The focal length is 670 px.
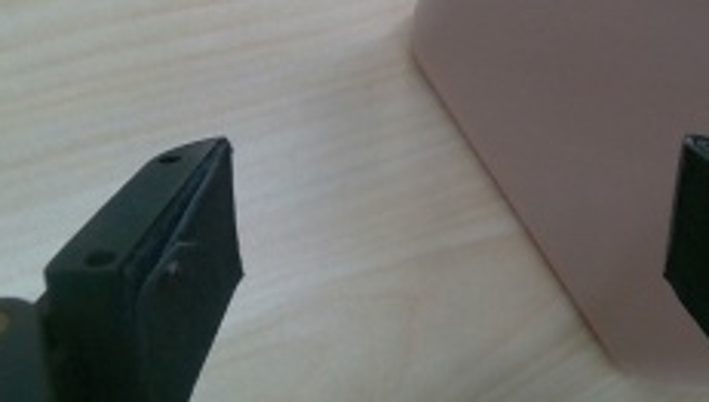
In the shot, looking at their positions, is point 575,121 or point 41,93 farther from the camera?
point 41,93

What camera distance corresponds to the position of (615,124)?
157 millimetres

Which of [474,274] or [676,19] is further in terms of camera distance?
[474,274]

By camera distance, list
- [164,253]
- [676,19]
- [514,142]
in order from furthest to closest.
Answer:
[514,142]
[676,19]
[164,253]

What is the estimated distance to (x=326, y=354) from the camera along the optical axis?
192mm

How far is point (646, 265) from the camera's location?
17.1 centimetres

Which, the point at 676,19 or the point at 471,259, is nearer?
the point at 676,19

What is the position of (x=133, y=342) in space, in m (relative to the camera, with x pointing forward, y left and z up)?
(0.069, 0.022, -0.014)

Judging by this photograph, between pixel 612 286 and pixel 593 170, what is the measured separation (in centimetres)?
3.7

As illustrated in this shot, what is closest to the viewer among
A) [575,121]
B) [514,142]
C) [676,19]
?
[676,19]

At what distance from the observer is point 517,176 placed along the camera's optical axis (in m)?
0.201

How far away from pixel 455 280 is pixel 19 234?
123 mm

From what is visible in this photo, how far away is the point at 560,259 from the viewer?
0.202 metres

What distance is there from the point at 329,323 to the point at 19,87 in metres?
0.112

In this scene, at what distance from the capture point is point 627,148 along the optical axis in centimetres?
15.8

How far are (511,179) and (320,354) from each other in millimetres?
77

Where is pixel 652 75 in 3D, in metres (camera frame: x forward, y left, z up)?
(0.137, -0.064, 0.027)

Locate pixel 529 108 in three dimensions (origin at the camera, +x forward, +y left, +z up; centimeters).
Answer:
(18.1, -4.9, 2.6)

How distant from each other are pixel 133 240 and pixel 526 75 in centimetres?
12.9

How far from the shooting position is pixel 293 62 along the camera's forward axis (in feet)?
0.699

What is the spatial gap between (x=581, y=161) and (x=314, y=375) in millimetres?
94

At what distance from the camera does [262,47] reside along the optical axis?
212 millimetres

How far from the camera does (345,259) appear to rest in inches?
7.88
